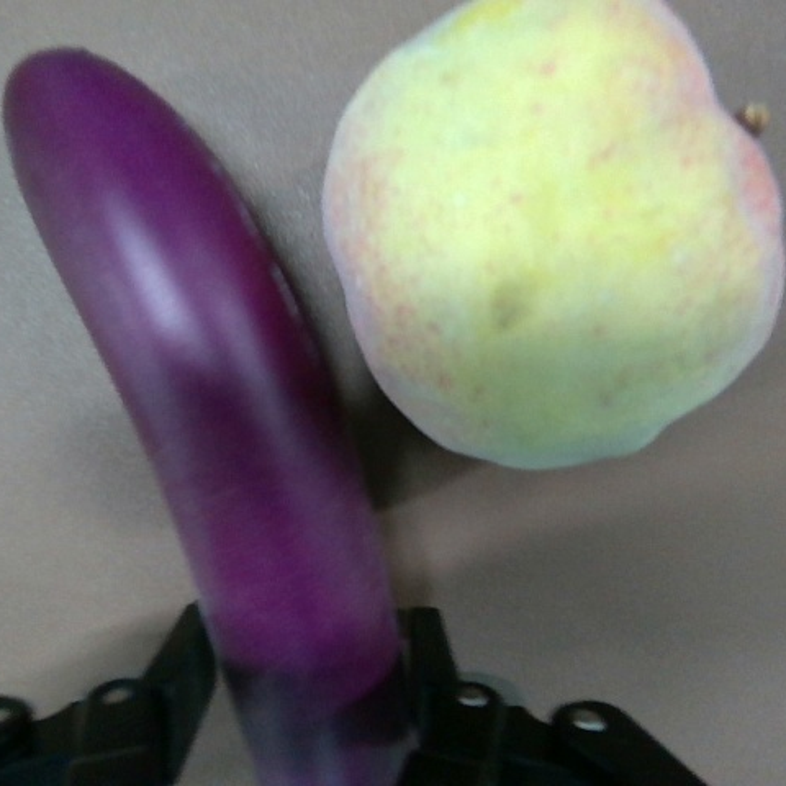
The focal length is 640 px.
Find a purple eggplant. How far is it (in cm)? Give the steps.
Position in the image: (169, 271)
Endpoints: (145, 445), (326, 372)
Size in pixels = sqrt((326 - 145)**2 + (445 - 372)**2) = 195 px
True size ~ 3.7 cm
Depth = focal length * true size / size in pixels = 640 * 3.7 / 195 = 12.1 cm
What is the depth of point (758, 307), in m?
0.086
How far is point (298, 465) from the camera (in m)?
0.119
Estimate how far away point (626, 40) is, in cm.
8.2
